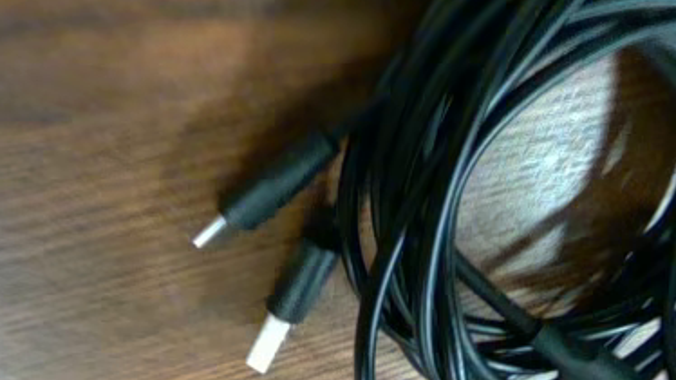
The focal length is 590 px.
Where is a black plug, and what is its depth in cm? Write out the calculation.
Pixel: (252, 203)
Endpoints: (197, 245), (334, 141)
Span in the image = √((334 − 197)² + (245 − 141)²) = 172 px
Actual span ≈ 3.1 cm
Distance = focal length × actual span / span in the image = 590 × 3.1 / 172 = 10.6 cm
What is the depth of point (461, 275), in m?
0.117
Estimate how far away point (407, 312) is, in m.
0.107
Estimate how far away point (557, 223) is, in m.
0.132
